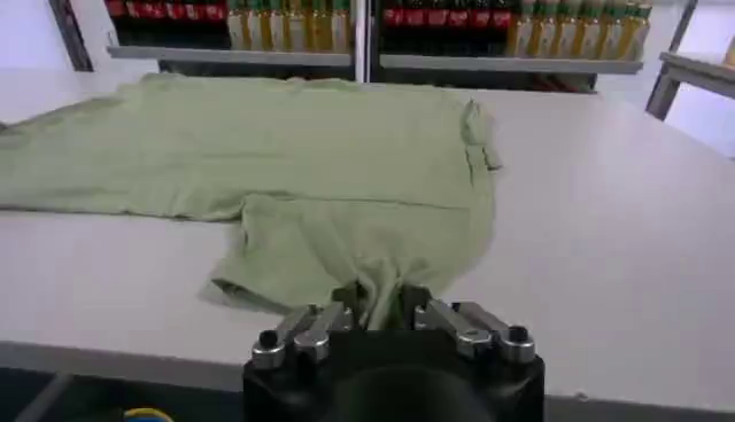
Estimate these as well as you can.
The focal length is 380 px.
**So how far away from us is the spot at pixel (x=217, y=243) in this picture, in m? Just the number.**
0.318

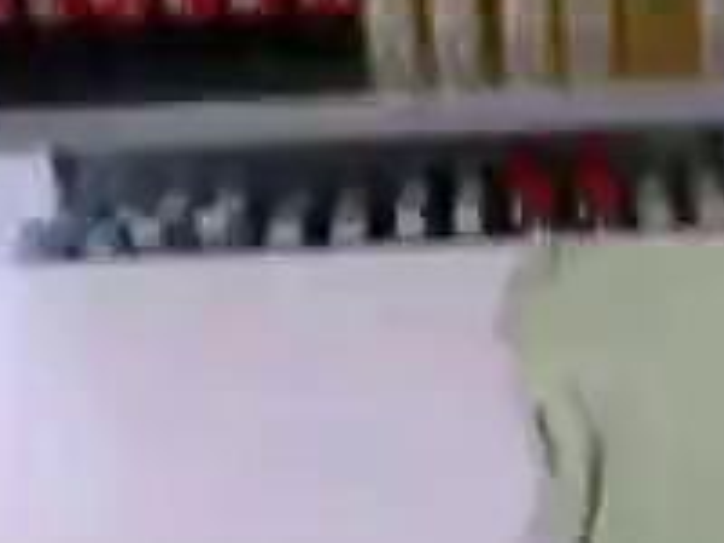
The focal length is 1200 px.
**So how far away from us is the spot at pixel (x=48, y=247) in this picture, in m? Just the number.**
1.499

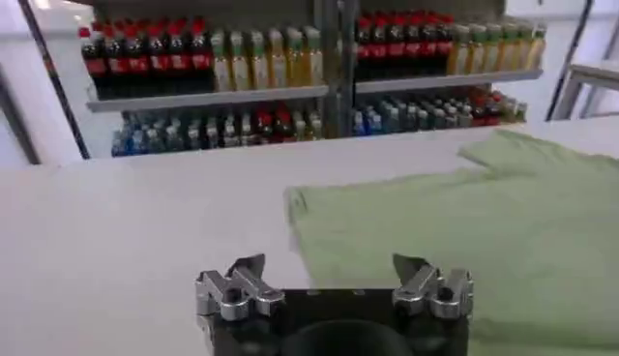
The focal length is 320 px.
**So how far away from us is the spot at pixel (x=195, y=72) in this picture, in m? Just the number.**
1.183

